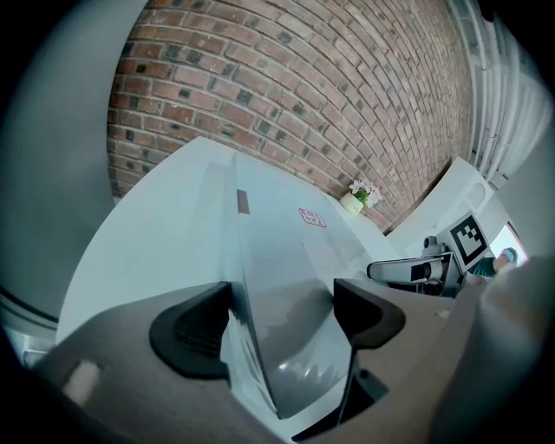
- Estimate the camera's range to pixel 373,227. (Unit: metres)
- Roughly 0.770 metres from the viewpoint.
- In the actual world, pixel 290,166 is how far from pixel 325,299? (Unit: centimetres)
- Best guess: 50.7 centimetres.
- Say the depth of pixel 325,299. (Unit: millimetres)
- Maybe 90 millimetres.
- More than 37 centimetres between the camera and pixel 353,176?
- Yes.
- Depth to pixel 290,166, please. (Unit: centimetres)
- 51.0 centimetres or so.
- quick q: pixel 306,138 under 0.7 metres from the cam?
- Yes.
